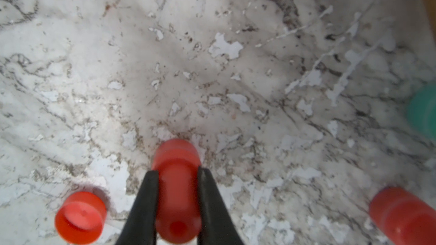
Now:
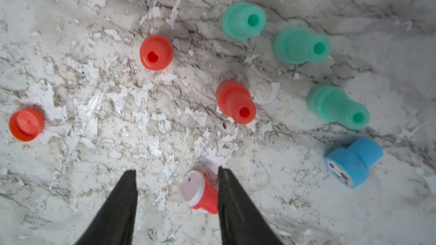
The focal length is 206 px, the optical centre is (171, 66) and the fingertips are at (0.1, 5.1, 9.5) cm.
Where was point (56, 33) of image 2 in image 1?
[149, 88]
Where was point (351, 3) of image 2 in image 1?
out of view
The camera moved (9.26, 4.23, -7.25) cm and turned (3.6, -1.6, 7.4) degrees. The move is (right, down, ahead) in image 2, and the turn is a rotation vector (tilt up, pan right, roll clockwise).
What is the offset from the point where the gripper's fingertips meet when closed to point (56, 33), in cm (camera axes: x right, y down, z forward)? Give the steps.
Match in image 1: (149, 88)
Lens distortion: small
Corrected for the turn = (149, 88) rotated by (-3.6, 1.6, -7.4) degrees = (158, 103)
Parallax in x = 158 - 56 = 102 px
Pixels from centre = 158 - 171 = -13 px
Depth = (focal length * move right - pixels from centre * move ahead) / parallax = (206 * 9.26 - (-13) * (-7.25)) / 102 = (1907.56 - 94.25) / 102 = 1813.31 / 102 = 17.8 cm
Right of the camera: about -10.0 cm
Down from the camera: about -2.7 cm
Offset = (right, down, depth) - fingertips = (-10.0, -2.7, 17.8) - (0.1, 5.1, 9.5) = (-10.1, -7.8, 8.3) cm
Is that point where the fingertips would close? no
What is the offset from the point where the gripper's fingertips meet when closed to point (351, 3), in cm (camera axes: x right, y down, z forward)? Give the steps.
Match in image 1: out of view, so can't triangulate
Depth by eye: about 16.7 cm
Right of the camera: about 14.6 cm
Down from the camera: about -4.8 cm
Offset = (right, down, depth) - fingertips = (14.6, -4.8, 16.7) - (0.1, 5.1, 9.5) = (14.5, -9.9, 7.2) cm
Is that point where the fingertips would close? no
